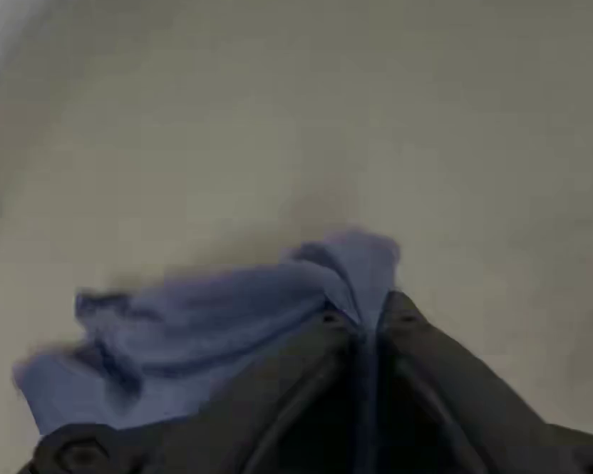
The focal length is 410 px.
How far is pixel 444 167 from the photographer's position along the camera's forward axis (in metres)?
0.39

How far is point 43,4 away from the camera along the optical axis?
2.460 ft

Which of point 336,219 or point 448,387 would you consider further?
point 336,219

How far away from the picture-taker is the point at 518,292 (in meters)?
0.32

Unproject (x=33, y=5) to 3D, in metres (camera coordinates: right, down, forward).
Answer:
(-0.649, -0.477, 0.723)

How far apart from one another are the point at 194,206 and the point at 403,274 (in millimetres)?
210

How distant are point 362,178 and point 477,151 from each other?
0.427 ft

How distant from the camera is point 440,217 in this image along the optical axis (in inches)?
14.21

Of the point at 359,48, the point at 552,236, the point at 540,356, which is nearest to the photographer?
the point at 540,356

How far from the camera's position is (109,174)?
0.43 meters

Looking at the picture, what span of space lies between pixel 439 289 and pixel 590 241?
0.16m

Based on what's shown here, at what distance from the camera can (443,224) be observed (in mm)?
358

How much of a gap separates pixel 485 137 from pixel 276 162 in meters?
0.23

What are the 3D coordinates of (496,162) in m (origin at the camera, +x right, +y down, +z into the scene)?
(0.208, -0.072, 0.381)

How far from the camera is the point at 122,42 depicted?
0.56 metres

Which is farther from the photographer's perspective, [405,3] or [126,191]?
[405,3]

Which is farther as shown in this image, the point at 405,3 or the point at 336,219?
the point at 405,3

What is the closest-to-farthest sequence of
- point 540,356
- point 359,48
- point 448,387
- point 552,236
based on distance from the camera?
point 448,387 → point 540,356 → point 552,236 → point 359,48

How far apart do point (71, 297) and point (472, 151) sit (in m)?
0.43

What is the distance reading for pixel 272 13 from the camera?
561 millimetres

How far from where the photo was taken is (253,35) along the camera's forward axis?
0.53 meters

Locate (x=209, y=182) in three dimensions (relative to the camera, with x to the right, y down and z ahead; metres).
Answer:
(-0.089, -0.053, 0.411)

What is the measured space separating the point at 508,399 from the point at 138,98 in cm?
52.8
